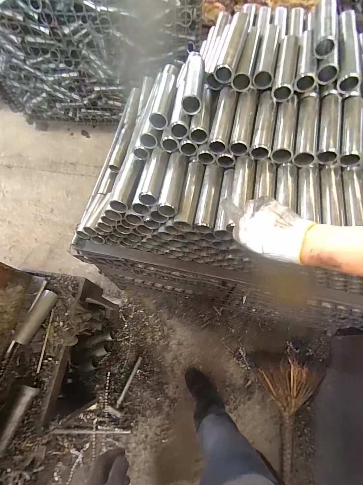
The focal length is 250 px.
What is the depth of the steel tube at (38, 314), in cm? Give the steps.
Edges: (53, 292), (18, 343)
Real size ~ 20.2 cm
Size in the image = sqrt((53 - 18)**2 + (343 - 292)**2) = 62 px
Distance = focal length * real size / size in the image = 250 * 20.2 / 62 = 81.5 cm
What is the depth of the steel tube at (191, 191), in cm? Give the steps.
Edges: (197, 161), (181, 230)
Real size ~ 16.6 cm
Size in the image = sqrt((197 - 181)**2 + (230 - 161)**2) = 71 px
Distance = focal length * real size / size in the image = 250 * 16.6 / 71 = 58.5 cm
